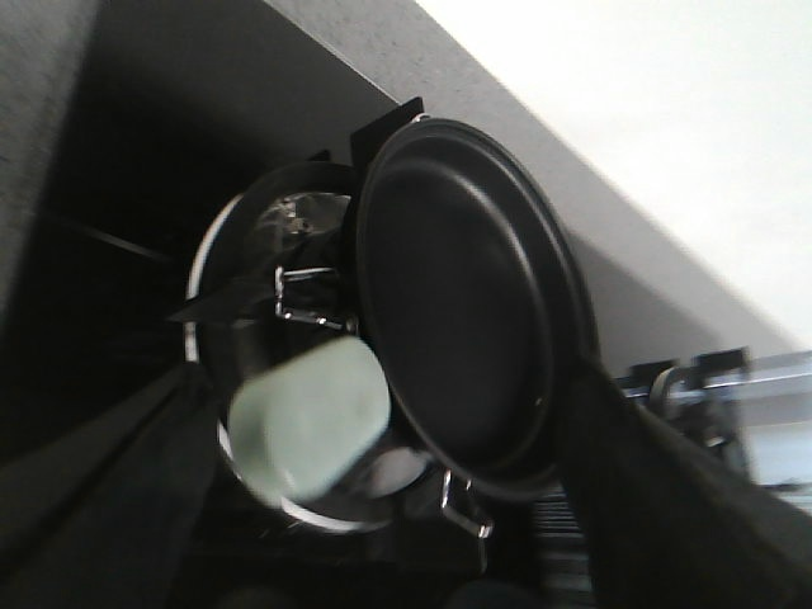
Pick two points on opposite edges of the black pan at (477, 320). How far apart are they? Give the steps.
Physical size ≈ 16.0 cm
Opposite edges: (392, 136), (552, 464)
Size in pixels = sqrt((552 - 392)^2 + (464 - 136)^2) = 365 px
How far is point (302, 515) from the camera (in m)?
0.261
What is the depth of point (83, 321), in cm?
22.9
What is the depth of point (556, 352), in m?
0.322
